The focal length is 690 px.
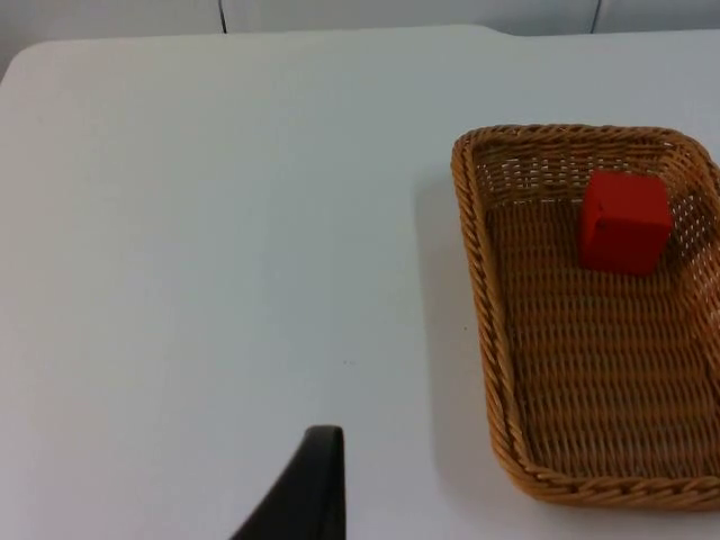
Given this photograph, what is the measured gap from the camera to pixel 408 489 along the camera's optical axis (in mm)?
408

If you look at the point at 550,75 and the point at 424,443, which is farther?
the point at 550,75

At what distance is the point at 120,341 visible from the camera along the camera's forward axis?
0.477 meters

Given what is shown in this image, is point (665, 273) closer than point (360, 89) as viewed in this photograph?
Yes

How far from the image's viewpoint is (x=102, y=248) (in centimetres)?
53.3

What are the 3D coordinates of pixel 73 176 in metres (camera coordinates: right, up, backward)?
(-0.246, 0.090, -0.588)

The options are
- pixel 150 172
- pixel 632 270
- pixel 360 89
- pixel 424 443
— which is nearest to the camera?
pixel 424 443

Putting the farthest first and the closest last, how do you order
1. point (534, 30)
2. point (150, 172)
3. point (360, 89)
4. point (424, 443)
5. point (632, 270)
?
point (534, 30)
point (360, 89)
point (150, 172)
point (632, 270)
point (424, 443)

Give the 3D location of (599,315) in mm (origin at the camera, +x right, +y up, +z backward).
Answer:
(160, -23, -473)

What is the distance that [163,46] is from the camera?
718 millimetres

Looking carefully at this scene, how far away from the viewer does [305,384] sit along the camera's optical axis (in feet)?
1.491

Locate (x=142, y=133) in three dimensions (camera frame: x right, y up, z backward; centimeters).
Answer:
(-20.0, 13.4, -62.6)

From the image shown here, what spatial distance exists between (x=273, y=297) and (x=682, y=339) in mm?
282

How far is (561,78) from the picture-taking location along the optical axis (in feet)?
2.242

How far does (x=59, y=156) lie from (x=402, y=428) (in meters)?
0.390

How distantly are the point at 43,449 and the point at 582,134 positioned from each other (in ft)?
1.410

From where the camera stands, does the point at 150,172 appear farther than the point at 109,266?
Yes

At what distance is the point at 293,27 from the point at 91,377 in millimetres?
446

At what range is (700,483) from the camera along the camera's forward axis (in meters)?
0.346

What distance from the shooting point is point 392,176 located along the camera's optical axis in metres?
0.588

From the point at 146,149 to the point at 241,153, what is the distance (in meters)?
0.084

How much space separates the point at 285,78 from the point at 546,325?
374 millimetres

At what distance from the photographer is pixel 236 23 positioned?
0.727 meters
